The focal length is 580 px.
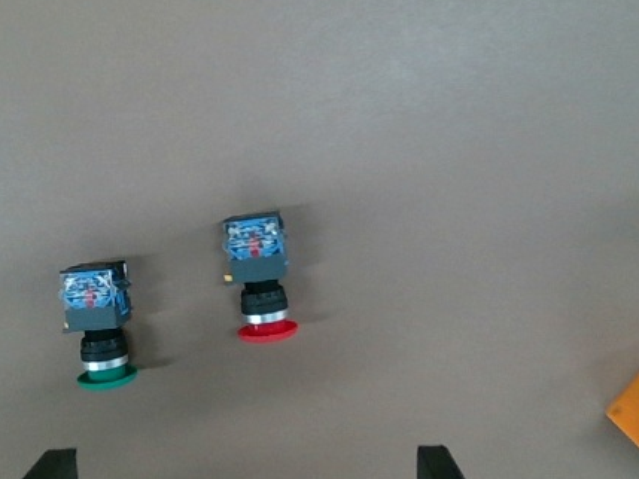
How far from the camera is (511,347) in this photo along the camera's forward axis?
0.380 meters

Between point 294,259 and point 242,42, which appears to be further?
point 294,259

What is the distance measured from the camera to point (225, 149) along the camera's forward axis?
1.175 ft

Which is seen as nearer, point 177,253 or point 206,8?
point 206,8

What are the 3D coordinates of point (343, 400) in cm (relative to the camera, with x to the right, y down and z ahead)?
(1.6, 10.9, 38.8)

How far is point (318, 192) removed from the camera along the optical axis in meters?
0.363

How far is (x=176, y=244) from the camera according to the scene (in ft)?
1.213

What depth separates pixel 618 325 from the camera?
377mm

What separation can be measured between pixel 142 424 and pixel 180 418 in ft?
0.092

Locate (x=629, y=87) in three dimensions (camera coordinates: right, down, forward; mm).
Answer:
(183, -90, 351)

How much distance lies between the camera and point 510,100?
1.156 feet

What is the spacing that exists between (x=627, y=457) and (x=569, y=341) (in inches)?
3.69

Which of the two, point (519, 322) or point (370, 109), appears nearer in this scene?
point (370, 109)

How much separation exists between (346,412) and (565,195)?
0.198m

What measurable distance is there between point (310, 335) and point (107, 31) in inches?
9.02

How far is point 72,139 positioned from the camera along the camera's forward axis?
0.357 metres

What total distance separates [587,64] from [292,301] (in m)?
0.228

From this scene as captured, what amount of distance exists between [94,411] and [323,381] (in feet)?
0.529

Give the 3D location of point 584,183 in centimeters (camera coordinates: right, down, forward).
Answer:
(16.2, -3.4, 36.1)

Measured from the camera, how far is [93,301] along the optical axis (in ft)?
1.141

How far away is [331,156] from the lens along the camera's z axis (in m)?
0.359
